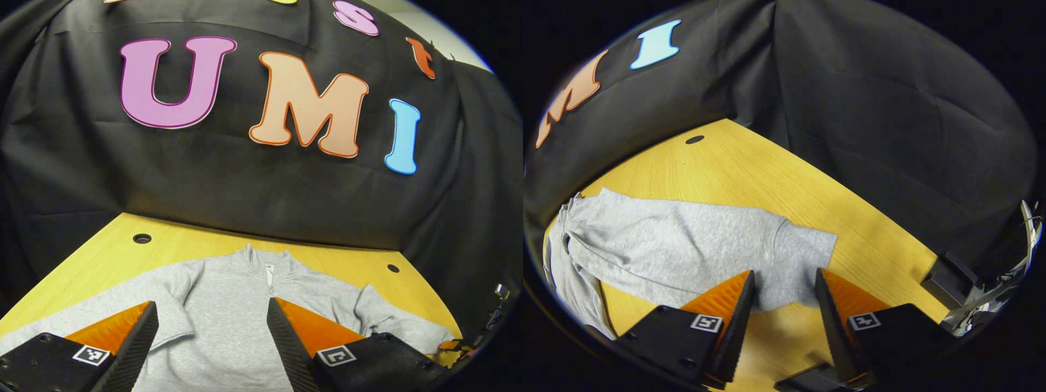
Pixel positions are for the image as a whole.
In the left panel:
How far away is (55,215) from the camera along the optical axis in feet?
1.564

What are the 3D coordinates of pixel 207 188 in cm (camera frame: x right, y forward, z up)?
(-15.2, 59.9, 2.5)

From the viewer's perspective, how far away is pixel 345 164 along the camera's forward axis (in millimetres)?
601

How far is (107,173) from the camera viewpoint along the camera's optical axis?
553 mm

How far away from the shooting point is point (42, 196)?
0.434 metres

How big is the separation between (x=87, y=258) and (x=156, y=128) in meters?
0.433

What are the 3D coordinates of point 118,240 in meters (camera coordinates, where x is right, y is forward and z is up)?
(-0.389, 0.493, -0.136)

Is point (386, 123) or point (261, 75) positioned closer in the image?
point (261, 75)

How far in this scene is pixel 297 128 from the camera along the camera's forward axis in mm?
544

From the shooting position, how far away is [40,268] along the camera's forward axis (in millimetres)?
450

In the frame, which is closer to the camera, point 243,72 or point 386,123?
point 243,72

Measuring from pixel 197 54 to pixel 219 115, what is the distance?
0.209 metres

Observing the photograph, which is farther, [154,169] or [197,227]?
[197,227]

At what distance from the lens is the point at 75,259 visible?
0.363 meters

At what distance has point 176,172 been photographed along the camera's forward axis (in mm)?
576

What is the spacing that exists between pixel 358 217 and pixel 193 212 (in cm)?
52.7

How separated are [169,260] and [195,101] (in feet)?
1.520
